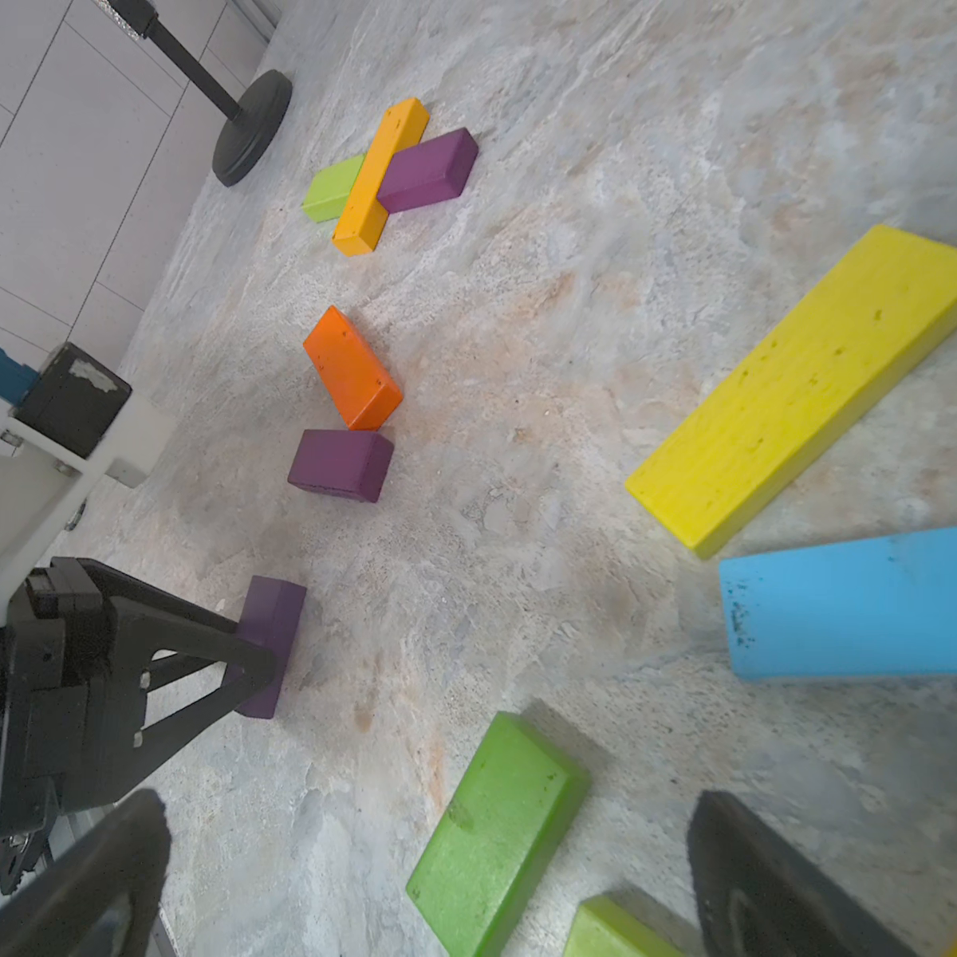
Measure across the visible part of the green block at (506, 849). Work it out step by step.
Actual size ≈ 3.3 cm
Opposite edges: (443, 815), (544, 869)
Size in pixels = sqrt((544 - 443)^2 + (869 - 815)^2) = 115 px
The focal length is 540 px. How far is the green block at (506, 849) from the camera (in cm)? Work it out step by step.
Depth = focal length * actual size / size in pixels = 540 * 3.3 / 115 = 15.5 cm
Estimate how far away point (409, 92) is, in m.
0.379
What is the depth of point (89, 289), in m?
0.664
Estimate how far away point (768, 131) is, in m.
0.189
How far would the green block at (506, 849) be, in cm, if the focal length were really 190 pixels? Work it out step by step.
Depth = focal length * actual size / size in pixels = 190 * 3.3 / 115 = 5.5 cm
